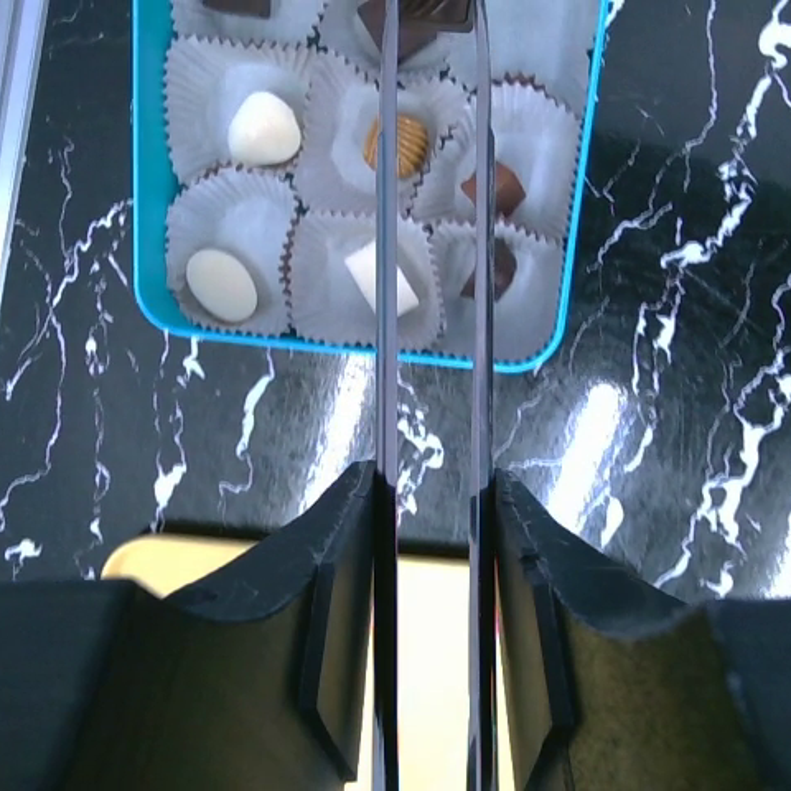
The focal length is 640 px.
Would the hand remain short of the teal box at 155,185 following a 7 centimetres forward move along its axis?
Yes.

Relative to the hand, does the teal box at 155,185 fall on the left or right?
Looks like left.

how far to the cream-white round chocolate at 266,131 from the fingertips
Looks like 21.1 centimetres.

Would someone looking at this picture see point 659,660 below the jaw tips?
Yes.

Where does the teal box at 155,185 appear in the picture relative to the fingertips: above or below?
In the picture, the teal box at 155,185 is above the fingertips.

